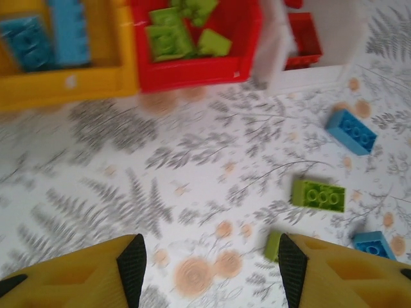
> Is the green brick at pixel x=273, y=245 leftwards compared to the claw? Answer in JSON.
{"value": false}
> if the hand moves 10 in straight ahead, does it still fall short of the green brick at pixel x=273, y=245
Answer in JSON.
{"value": false}
